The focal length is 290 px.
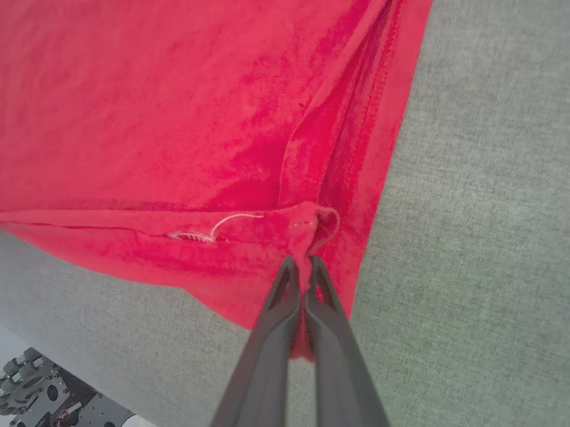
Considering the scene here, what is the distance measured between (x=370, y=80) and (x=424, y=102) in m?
0.025

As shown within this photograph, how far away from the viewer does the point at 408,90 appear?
0.120 metres

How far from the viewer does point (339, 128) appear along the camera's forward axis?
0.400 ft

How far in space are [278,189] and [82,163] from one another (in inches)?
4.86

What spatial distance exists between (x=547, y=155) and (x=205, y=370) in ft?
0.601

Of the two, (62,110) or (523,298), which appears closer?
(523,298)

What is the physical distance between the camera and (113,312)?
17.7 cm

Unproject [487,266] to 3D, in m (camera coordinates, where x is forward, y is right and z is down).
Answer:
(0.110, 0.079, 0.021)

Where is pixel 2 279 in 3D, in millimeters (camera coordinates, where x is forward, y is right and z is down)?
(216, -207, 48)

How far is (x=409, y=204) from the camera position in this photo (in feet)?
0.393

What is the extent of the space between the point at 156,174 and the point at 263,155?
61 mm

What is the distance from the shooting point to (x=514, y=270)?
0.350 ft

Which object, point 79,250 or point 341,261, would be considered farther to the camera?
point 79,250

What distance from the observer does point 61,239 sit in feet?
0.572

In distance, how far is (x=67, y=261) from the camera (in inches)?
6.99

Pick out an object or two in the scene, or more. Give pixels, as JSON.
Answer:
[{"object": "loose white thread", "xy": [241, 215]}]

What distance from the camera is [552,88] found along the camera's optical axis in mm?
107
